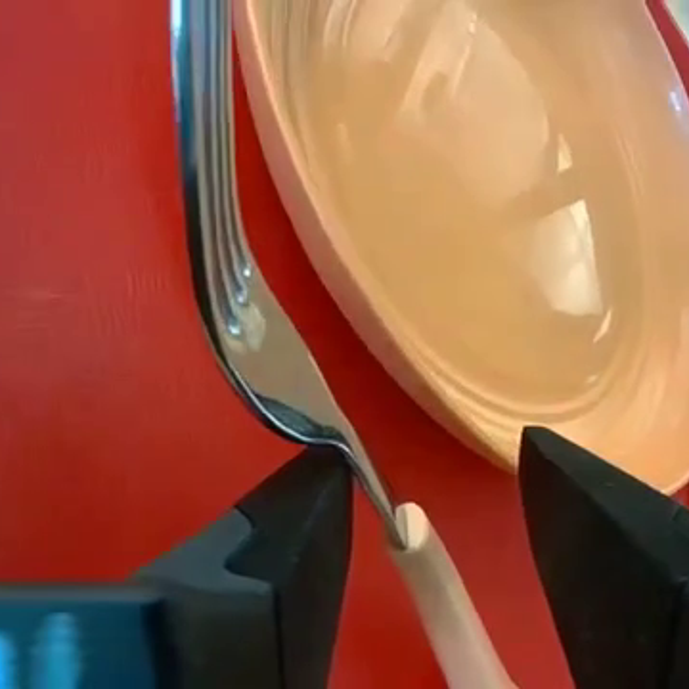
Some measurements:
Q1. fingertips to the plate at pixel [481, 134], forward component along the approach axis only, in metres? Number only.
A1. 0.149

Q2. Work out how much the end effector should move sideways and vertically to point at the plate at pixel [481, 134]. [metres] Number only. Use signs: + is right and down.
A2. (0.024, -0.052)

